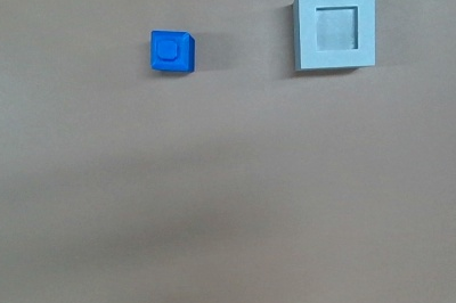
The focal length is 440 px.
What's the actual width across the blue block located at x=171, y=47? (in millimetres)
About 52 mm.
